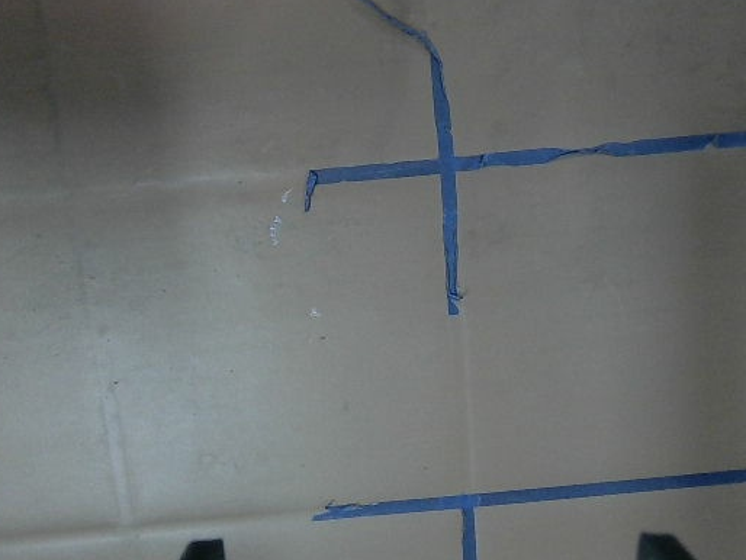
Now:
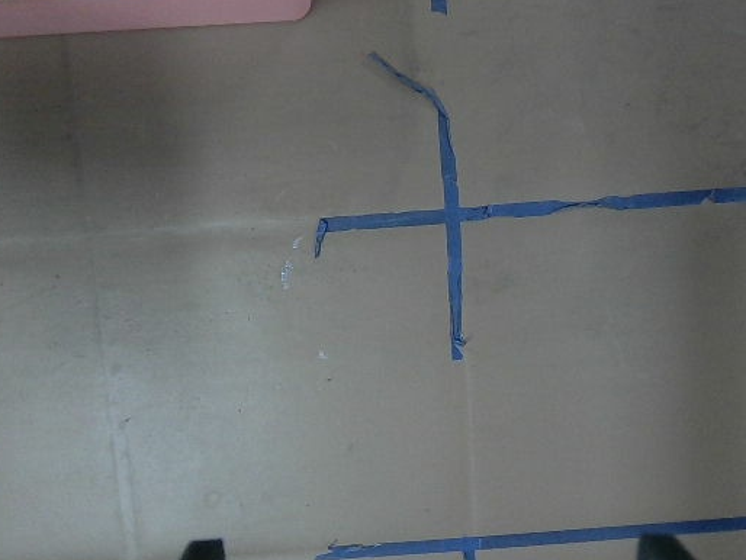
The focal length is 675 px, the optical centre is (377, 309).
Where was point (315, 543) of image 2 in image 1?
[312, 503]
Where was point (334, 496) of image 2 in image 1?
[330, 456]
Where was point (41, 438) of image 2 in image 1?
[29, 403]
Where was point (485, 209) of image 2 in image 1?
[481, 158]
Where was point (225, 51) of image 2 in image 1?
out of view
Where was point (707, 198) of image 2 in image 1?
[710, 143]
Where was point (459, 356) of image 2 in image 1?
[455, 311]
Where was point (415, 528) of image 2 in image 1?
[413, 487]
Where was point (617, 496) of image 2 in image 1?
[617, 451]
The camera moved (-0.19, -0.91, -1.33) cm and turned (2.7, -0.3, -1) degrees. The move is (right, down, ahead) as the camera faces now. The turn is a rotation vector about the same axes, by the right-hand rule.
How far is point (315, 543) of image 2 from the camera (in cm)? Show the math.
In image 1: (312, 503)
Lens distortion: small
Without the rotation = (312, 503) rotated by (-2.7, 0.3, 1) degrees = (311, 537)
Disparity in y = 537 - 543 = -6 px, too small to triangulate
Estimated depth ≈ 49.8 cm
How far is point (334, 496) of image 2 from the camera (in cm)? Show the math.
In image 1: (330, 456)
Lens distortion: small
Without the rotation = (330, 456) rotated by (-2.7, 0.3, 1) degrees = (330, 489)
Disparity in y = 489 - 496 = -7 px, too small to triangulate
Estimated depth ≈ 49.3 cm
